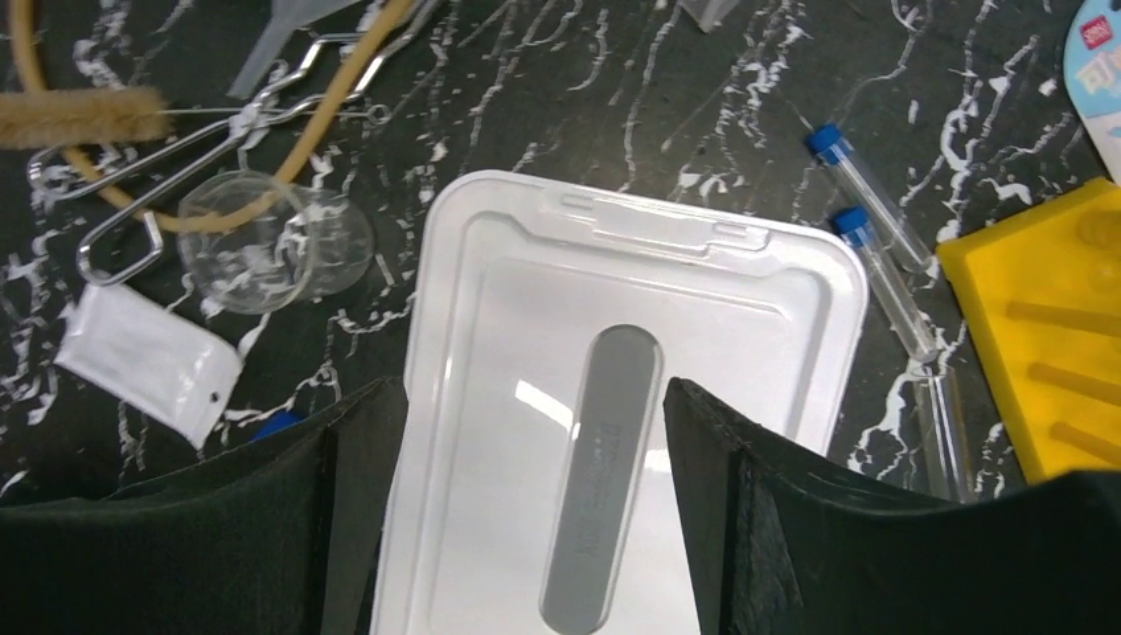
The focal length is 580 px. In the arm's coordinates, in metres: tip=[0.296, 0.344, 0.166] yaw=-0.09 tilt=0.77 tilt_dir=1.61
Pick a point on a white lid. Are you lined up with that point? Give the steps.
White lid: at (596, 291)
Spot straight below the gripper: (573, 329)
Error right in the image ≈ 0.010 m
Error up in the image ≈ 0.018 m
Image right, in the arm's axes = (cos(yaw), sin(yaw)) = (cos(-0.09), sin(-0.09)) = (0.996, -0.090)
Image up, in the arm's axes = (-sin(yaw), cos(yaw)) = (0.090, 0.996)
Move = error right × image right + error up × image up = 0.010 × (0.996, -0.090) + 0.018 × (0.090, 0.996) = (0.012, 0.017) m
New position = tip + move = (0.296, 0.344) + (0.012, 0.017) = (0.308, 0.361) m
Distance to move = √(0.012² + 0.017²) = 0.021 m
Lined up (within 0.02 m)? 0.021 ≥ 0.02, so no
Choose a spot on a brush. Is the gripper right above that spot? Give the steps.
Brush: at (91, 115)
Spot straight below the gripper: (573, 329)
Error right in the image ≈ -0.236 m
Error up in the image ≈ 0.104 m
Image right, in the arm's axes = (cos(yaw), sin(yaw)) = (cos(-0.09), sin(-0.09)) = (0.996, -0.090)
Image up, in the arm's axes = (-sin(yaw), cos(yaw)) = (0.090, 0.996)
Move = error right × image right + error up × image up = -0.236 × (0.996, -0.090) + 0.104 × (0.090, 0.996) = (-0.226, 0.125) m
New position = tip + move = (0.296, 0.344) + (-0.226, 0.125) = (0.070, 0.469) m
Distance to move = √((-0.226)² + 0.125²) = 0.258 m
Lined up (within 0.02 m)? 0.258 ≥ 0.02, so no
